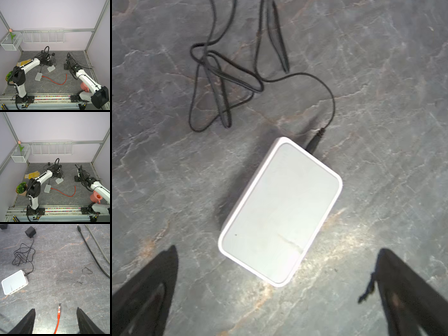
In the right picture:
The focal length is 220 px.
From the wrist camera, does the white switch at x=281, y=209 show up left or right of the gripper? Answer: Right, no doubt.
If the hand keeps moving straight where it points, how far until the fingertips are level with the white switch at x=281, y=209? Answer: 80 mm in the pointing direction.
